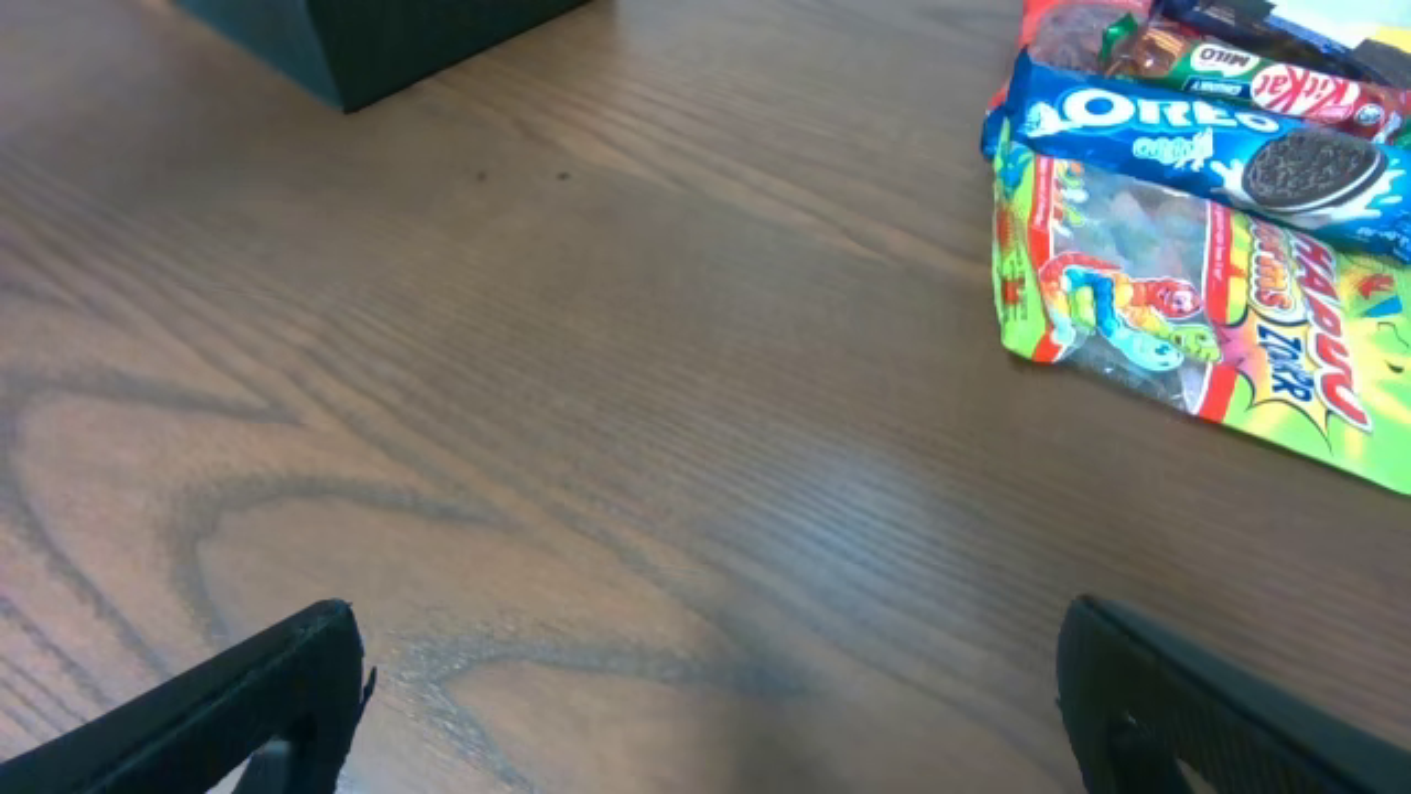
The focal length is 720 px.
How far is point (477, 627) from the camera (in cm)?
20.7
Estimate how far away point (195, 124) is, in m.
0.350
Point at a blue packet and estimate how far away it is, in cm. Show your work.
Pixel: (1290, 173)
Edges: (1197, 196), (1221, 106)
Size in the image = √((1221 - 1197)² + (196 - 106)²) = 93 px
Real size ≈ 4.0 cm
Depth = focal length · real size / size in the image = 720 · 4.0 / 93 = 31.0 cm
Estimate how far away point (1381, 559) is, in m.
0.232
